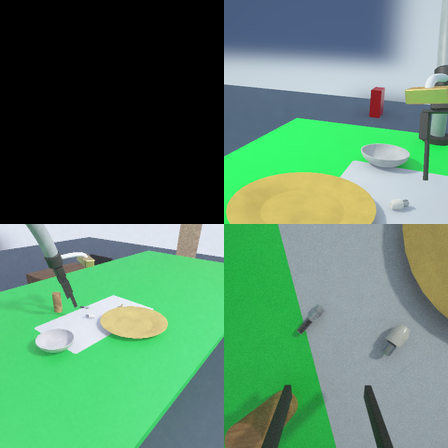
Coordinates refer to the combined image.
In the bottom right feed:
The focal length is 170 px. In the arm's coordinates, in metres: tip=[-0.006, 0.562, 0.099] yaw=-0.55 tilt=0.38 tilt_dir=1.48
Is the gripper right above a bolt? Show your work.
Bolt: pixel (311, 319)
Where the gripper would land: (336, 375)
Gap right in the image ≈ -0.027 m
Gap up in the image ≈ 0.065 m
Image right, in the arm's axes = (cos(yaw), sin(yaw)) = (cos(-0.55), sin(-0.55)) = (0.853, -0.523)
Image up, in the arm's axes = (-sin(yaw), cos(yaw)) = (0.523, 0.853)
Move = gap right × image right + gap up × image up = -0.027 × (0.853, -0.523) + 0.065 × (0.523, 0.853) = (0.011, 0.070) m
New position = tip + move = (-0.006, 0.562) + (0.011, 0.070) = (0.005, 0.632) m
Length of the move = √(0.011² + 0.070²) = 0.071 m
Lined up (within 0.02 m)? 0.071 ≥ 0.02, so no
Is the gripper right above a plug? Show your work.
Plug: pixel (395, 339)
Where the gripper would land: (336, 375)
Gap right in the image ≈ 0.061 m
Gap up in the image ≈ 0.043 m
Image right, in the arm's axes = (cos(yaw), sin(yaw)) = (cos(-0.55), sin(-0.55)) = (0.853, -0.523)
Image up, in the arm's axes = (-sin(yaw), cos(yaw)) = (0.523, 0.853)
Move = gap right × image right + gap up × image up = 0.061 × (0.853, -0.523) + 0.043 × (0.523, 0.853) = (0.075, 0.005) m
New position = tip + move = (-0.006, 0.562) + (0.075, 0.005) = (0.069, 0.567) m
Length of the move = √(0.075² + 0.005²) = 0.075 m
Lined up (within 0.02 m)? 0.075 ≥ 0.02, so no
